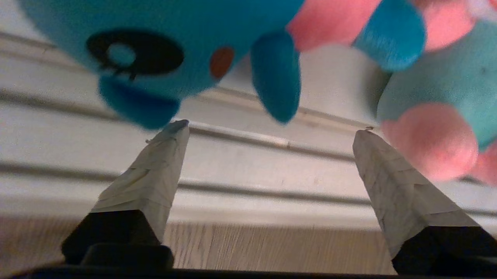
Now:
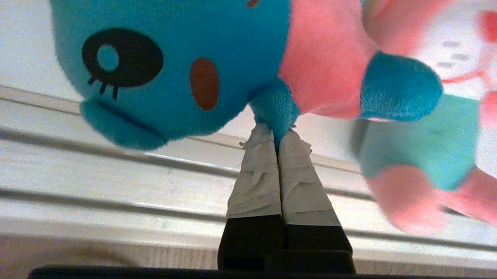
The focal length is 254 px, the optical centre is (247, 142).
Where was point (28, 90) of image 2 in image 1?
out of view
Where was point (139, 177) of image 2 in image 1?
[132, 142]
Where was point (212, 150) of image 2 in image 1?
[213, 112]
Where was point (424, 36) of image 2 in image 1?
out of view
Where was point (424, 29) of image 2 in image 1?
out of view
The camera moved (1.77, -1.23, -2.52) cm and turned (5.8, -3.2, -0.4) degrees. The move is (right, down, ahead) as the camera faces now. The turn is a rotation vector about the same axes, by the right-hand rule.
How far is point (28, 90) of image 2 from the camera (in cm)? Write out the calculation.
Match in image 1: out of view, so can't triangulate
Depth: about 19.6 cm
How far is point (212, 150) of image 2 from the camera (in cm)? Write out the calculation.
Match in image 1: (213, 112)
Lens distortion: small
Corrected for the turn = (213, 112) rotated by (-5.8, 3.2, 0.4) degrees = (228, 138)
Shift in x = 228 - 212 = 16 px
Pixels from centre = 228 - 247 = -19 px
Depth = (focal length * move right - pixels from centre * move ahead) / shift = (254 * 1.77 - (-19) * (-2.52)) / 16 = (449.58 - 47.88) / 16 = 401.7 / 16 = 25.1 cm
